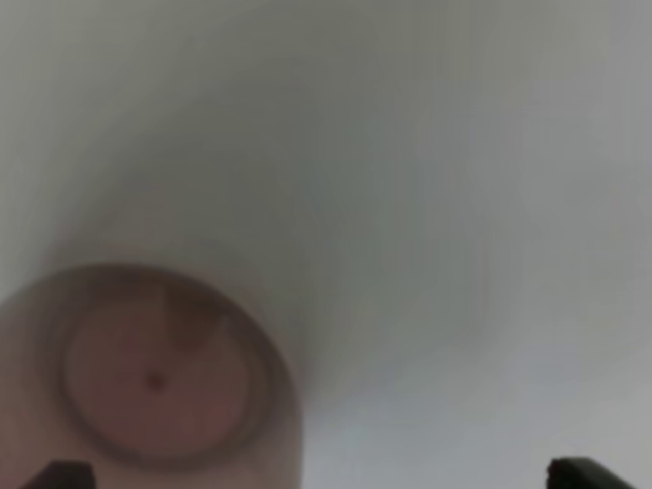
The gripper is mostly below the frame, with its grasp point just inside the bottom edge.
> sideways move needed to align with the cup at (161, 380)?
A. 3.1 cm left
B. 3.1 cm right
A
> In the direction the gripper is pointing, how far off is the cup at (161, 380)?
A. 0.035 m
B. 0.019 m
A
